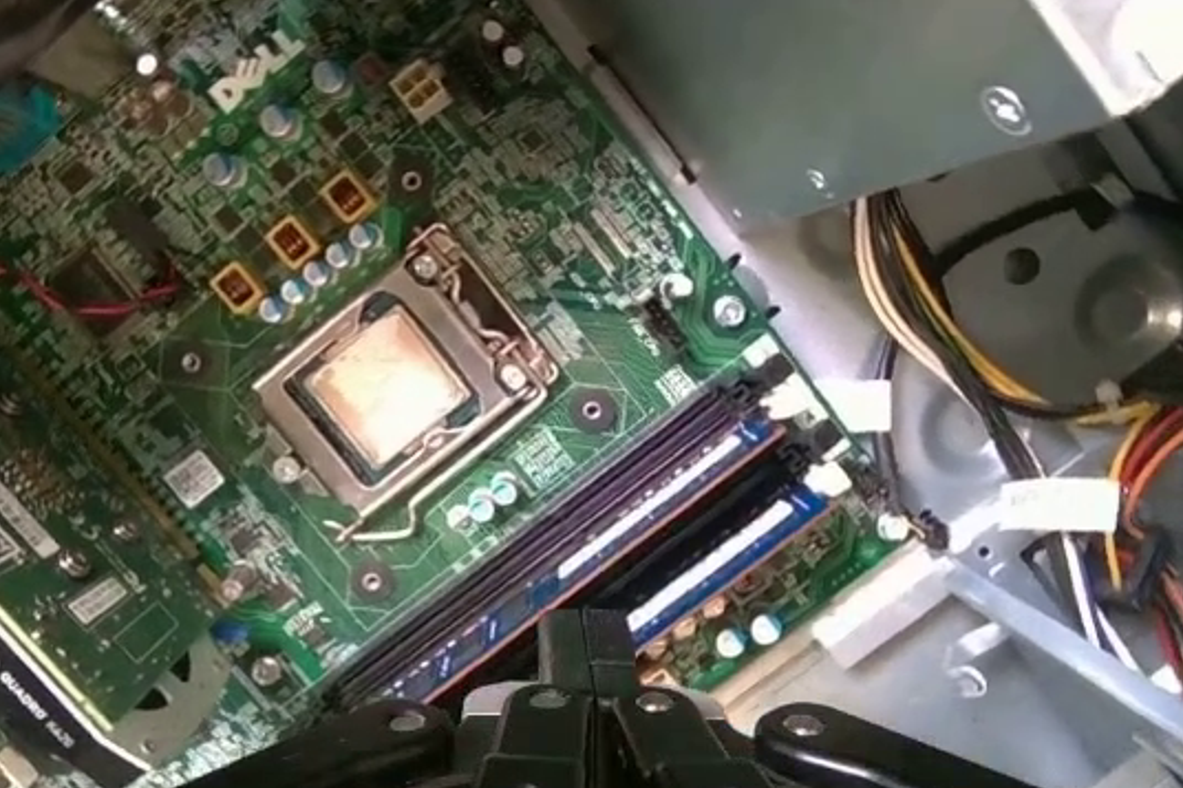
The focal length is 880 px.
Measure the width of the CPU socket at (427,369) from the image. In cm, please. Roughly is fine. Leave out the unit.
7
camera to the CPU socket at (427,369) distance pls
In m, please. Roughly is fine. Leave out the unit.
0.22
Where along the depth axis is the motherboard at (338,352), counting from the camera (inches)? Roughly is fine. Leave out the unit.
9
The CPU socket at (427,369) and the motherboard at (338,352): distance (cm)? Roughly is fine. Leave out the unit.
2
